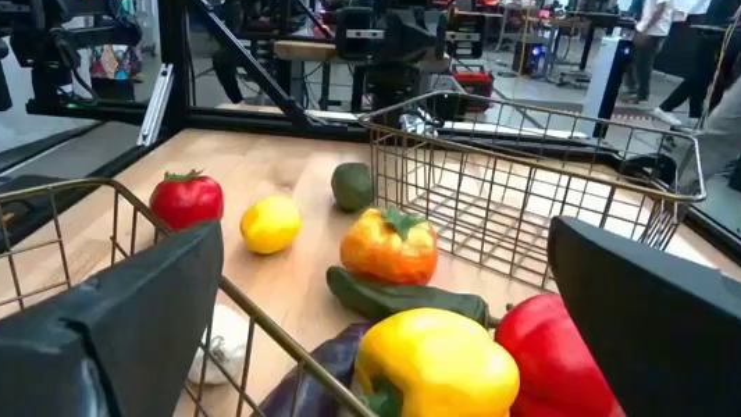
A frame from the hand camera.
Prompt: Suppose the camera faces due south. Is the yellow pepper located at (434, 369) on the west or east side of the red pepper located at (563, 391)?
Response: east

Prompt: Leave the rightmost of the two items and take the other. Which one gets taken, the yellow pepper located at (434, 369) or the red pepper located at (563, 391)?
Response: the yellow pepper

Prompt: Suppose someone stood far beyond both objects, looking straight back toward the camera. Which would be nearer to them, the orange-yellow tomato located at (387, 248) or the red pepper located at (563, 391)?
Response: the orange-yellow tomato

